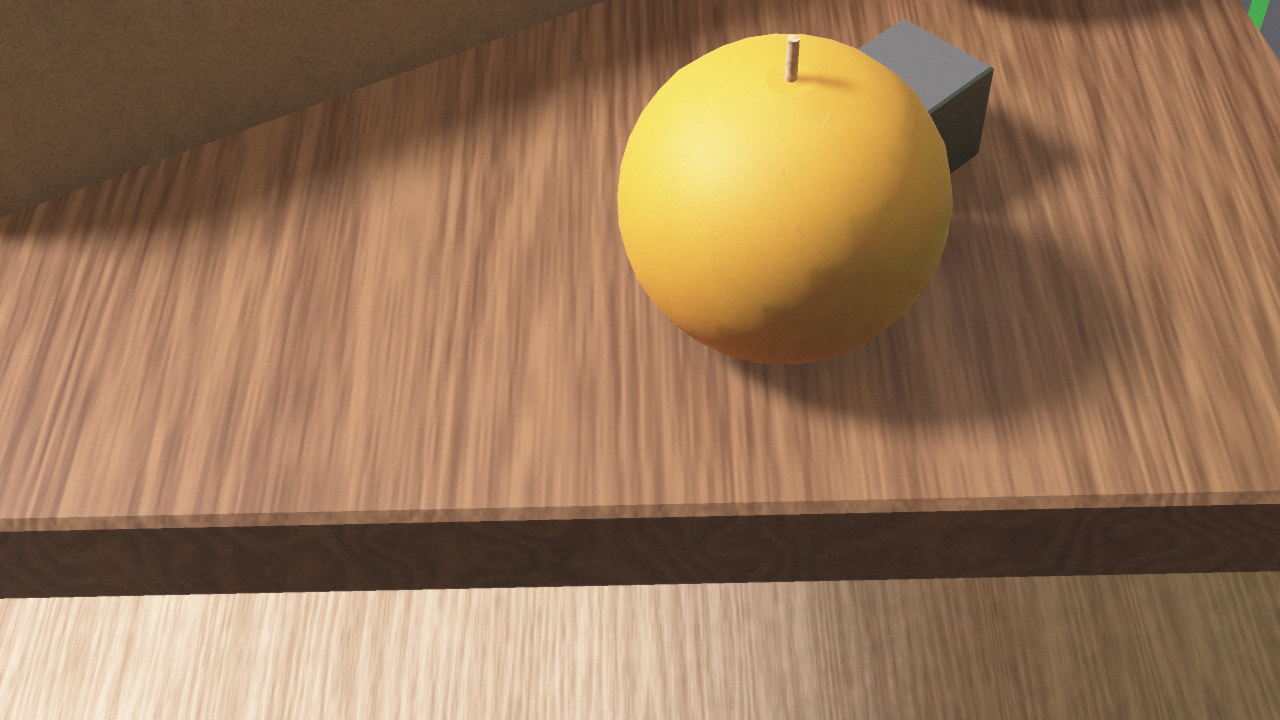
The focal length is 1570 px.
> Find the depth of the spot at (761, 28).
1. 178 centimetres
2. 112 centimetres
3. 71 centimetres
4. 44 centimetres
4. 44 centimetres
> Out of the spot at (1203, 706) and the spot at (772, 358), which one is the farther away?
1. the spot at (772, 358)
2. the spot at (1203, 706)
2. the spot at (1203, 706)
> How far does the spot at (365, 45) sit from the spot at (1203, 706)?
1. 630 centimetres
2. 172 centimetres
3. 329 centimetres
4. 90 centimetres
4. 90 centimetres
